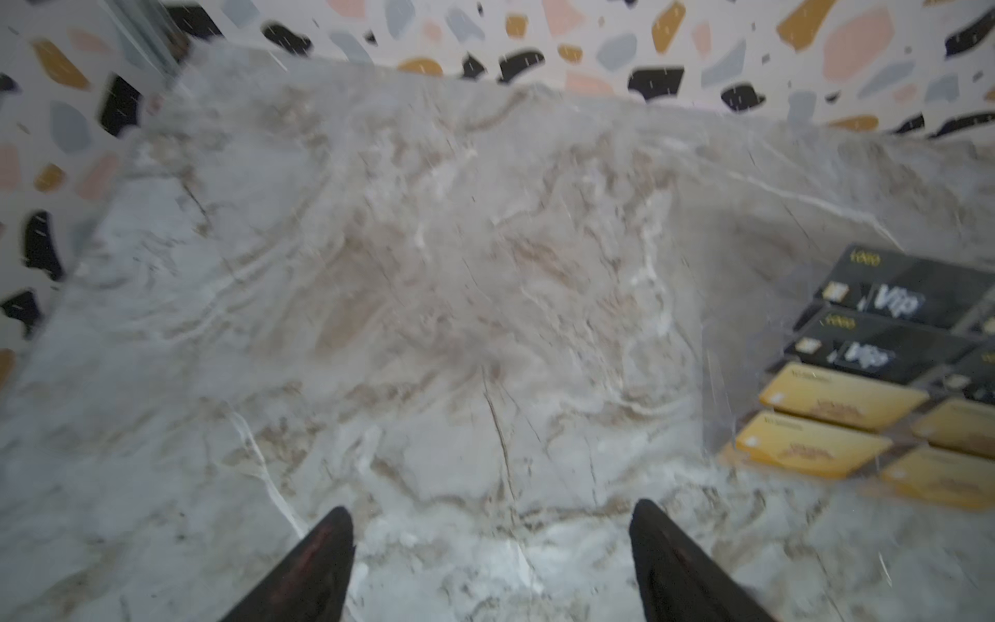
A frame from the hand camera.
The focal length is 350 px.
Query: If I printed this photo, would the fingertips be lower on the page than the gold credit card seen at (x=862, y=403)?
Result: Yes
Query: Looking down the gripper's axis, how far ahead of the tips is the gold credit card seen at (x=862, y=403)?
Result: 0.106m
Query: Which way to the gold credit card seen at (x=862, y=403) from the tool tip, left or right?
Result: Right
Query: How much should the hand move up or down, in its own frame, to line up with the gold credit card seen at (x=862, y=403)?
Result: 0.047m down
